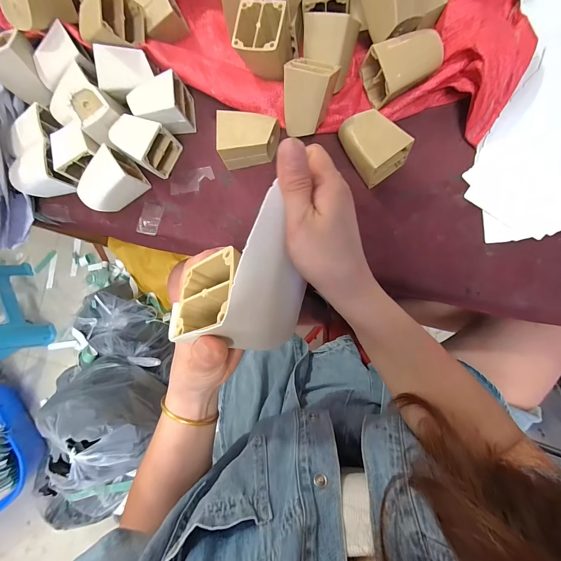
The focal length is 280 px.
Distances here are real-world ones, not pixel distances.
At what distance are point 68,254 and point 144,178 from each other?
1066 millimetres

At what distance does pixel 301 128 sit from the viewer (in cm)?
35.2

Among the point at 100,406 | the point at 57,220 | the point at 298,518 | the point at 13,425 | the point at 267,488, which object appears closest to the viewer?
the point at 298,518

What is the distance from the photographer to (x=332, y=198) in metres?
0.19

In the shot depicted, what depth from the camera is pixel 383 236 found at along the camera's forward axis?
0.37 metres

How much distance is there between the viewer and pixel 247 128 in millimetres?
356

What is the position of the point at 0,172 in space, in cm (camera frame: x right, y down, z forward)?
(-39.9, -15.4, 40.5)

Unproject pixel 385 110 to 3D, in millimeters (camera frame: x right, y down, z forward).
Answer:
(130, -210, 351)

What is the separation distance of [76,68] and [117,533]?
21.58 inches

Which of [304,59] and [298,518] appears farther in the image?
[304,59]

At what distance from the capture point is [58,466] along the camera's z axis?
76.8cm

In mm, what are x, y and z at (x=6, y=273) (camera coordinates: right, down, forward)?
(-1103, -28, 1143)

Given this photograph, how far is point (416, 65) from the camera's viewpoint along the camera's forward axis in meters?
0.33

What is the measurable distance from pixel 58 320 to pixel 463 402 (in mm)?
1491

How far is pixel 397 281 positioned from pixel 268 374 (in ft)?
0.78

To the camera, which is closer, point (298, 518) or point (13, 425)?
point (298, 518)

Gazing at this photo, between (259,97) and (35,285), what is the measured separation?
1.38m

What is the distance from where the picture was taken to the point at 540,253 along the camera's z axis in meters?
0.34

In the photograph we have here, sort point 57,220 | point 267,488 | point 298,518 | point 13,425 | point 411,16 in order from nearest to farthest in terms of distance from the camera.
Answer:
point 298,518 < point 267,488 < point 411,16 < point 57,220 < point 13,425

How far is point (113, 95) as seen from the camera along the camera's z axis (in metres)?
0.40

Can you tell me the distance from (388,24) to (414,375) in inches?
14.53

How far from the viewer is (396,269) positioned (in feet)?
1.22

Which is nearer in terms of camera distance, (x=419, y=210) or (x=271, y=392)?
(x=419, y=210)
